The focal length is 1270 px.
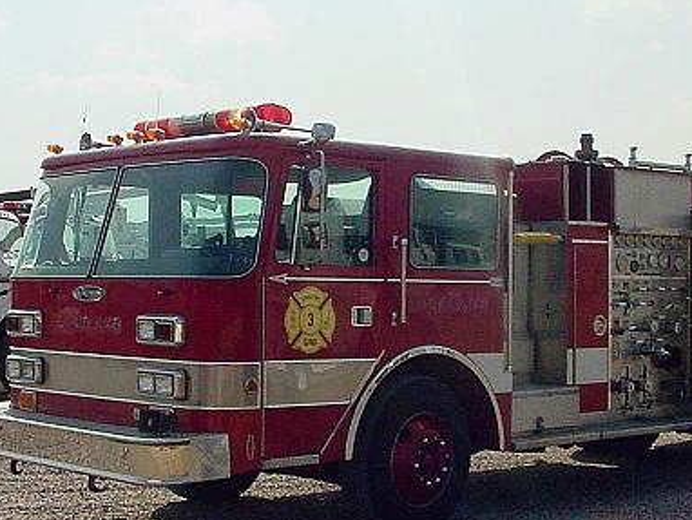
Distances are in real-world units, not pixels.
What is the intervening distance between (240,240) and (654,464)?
5.85 metres

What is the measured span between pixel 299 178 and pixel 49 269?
1.90 meters

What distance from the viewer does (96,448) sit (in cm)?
715

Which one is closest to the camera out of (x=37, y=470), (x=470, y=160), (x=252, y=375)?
(x=252, y=375)

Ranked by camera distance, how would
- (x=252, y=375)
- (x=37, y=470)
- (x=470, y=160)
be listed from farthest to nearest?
(x=37, y=470)
(x=470, y=160)
(x=252, y=375)

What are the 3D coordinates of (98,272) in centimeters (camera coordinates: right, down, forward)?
(-150, 8, 779)

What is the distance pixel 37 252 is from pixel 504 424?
130 inches

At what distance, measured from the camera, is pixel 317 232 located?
7496mm

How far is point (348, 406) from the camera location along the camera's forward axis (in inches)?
300

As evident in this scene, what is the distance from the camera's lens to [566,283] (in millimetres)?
9305

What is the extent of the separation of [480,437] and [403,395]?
86 centimetres

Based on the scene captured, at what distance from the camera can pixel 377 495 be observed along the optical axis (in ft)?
25.3

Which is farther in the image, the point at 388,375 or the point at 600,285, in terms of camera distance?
the point at 600,285

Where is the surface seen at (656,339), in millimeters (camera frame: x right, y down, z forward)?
(2531, 650, 10191)

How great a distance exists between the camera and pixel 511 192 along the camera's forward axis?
343 inches

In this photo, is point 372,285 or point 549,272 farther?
point 549,272

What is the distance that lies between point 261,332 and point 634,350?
3.93 metres

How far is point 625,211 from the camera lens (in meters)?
9.88

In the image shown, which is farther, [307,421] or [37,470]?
[37,470]

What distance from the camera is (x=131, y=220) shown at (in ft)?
25.6

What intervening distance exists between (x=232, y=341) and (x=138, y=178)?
55.1 inches

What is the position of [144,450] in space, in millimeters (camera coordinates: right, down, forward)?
(-1077, 1017, 6842)

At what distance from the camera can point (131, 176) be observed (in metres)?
7.94
